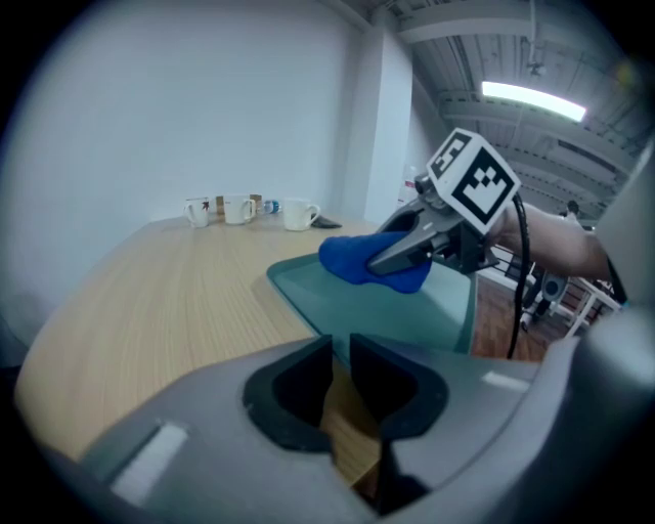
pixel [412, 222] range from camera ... 19.4 centimeters
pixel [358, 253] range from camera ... 19.8 centimeters
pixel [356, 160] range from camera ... 100.3 centimeters
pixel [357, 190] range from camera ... 106.0 centimeters
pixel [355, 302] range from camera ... 17.1 centimeters
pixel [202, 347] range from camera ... 9.8 centimeters
